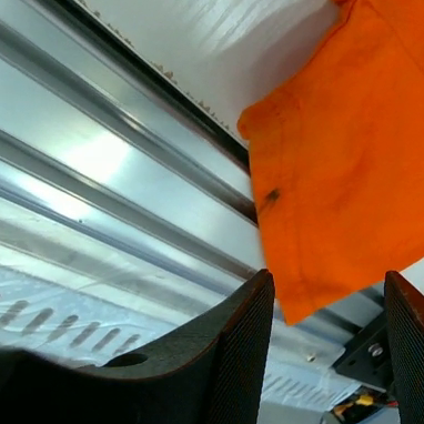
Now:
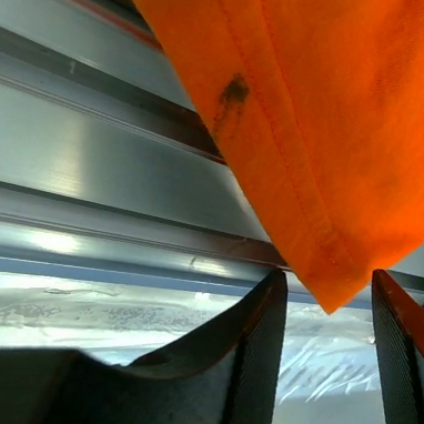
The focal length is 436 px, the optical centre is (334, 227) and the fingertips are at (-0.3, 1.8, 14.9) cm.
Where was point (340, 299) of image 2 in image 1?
[296, 317]
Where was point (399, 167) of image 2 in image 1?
[343, 243]
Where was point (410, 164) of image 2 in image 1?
[350, 243]
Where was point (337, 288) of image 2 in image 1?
[297, 308]
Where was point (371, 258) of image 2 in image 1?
[320, 294]
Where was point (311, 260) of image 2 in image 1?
[285, 288]
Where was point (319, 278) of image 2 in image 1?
[287, 300]
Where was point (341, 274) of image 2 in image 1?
[300, 300]
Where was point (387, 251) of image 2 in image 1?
[329, 293]
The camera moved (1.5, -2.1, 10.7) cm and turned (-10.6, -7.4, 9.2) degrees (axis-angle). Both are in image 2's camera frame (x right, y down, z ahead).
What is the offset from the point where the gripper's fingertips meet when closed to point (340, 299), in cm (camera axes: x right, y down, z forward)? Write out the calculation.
In image 1: (296, 317)
Lens distortion: small
Without the rotation = (296, 317) rotated by (10.6, 7.4, -9.2) degrees = (361, 236)
Disparity in y = 236 - 299 = -63 px
Pixels from centre = 236 - 227 = 9 px
Depth = (focal length · move down - pixels from centre · move ahead) / disparity = (436 · (-2.1) - 9 · 10.7) / (-63) = (-915.6 - 96.3) / (-63) = -1011.9 / (-63) = 16.1 cm
Right of the camera = (x - centre x) · depth / focal length = (340 - 334) · 16.1 / 436 = 0.2 cm
Down from the camera = (y - centre y) · depth / focal length = (299 - 227) · 16.1 / 436 = 2.7 cm
Offset = (right, down, depth) - fingertips = (0.2, 2.7, 16.1) - (-0.3, 1.8, 14.9) = (0.5, 0.9, 1.2) cm
Between the fingers? maybe
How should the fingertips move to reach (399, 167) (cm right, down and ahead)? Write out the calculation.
In image 1: (343, 243)
Lens distortion: small, but there's too little parallax to triangulate reliably
Depth ≈ 13.5 cm
Right of the camera = (x - centre x) · depth / focal length = (399 - 334) · 13.5 / 436 = 2.0 cm
Down from the camera = (y - centre y) · depth / focal length = (167 - 227) · 13.5 / 436 = -1.9 cm
Offset = (right, down, depth) - fingertips = (2.0, -1.9, 13.5) - (-0.3, 1.8, 14.9) = (2.3, -3.7, -1.4) cm
Between the fingers? no
